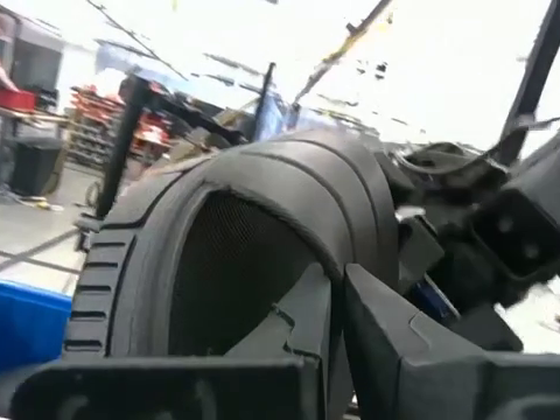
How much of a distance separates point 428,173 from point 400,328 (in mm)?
253

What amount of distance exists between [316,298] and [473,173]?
0.248m

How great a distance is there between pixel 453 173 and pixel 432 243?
10.0 centimetres

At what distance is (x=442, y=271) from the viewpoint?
22.1 centimetres

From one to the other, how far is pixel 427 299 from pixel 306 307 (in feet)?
0.514

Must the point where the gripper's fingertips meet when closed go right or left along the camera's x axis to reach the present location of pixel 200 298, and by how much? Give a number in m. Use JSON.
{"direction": "left", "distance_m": 0.042}

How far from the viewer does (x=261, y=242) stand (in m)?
0.142

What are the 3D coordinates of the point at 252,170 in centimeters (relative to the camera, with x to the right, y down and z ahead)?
(-0.7, -1.1, 10.6)

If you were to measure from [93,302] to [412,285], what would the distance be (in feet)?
0.555

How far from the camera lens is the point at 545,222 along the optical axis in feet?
0.624

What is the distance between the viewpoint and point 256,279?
0.145 meters

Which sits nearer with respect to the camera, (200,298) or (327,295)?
(327,295)

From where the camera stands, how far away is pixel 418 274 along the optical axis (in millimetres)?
207

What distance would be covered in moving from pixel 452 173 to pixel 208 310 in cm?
23.2

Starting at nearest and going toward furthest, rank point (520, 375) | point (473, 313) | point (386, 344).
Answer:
point (520, 375) → point (386, 344) → point (473, 313)

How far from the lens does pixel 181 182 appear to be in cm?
10.4

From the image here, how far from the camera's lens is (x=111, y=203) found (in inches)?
40.09

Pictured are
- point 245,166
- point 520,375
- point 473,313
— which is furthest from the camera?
point 473,313

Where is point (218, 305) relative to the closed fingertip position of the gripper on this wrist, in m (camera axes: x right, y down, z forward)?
(-0.037, 0.014, 0.026)

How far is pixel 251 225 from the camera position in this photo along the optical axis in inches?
5.43

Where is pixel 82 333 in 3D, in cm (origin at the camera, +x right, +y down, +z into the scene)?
(-4.3, 2.7, 8.3)

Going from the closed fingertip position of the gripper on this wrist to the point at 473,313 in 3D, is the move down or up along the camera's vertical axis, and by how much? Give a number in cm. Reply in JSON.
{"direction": "down", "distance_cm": 3.6}

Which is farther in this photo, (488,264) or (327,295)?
(488,264)

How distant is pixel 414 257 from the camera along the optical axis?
0.691 ft

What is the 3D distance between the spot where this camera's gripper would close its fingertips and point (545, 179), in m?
0.172

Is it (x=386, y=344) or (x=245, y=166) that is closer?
(x=386, y=344)

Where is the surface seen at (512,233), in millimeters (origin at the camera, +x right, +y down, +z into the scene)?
(129, 13, 202)
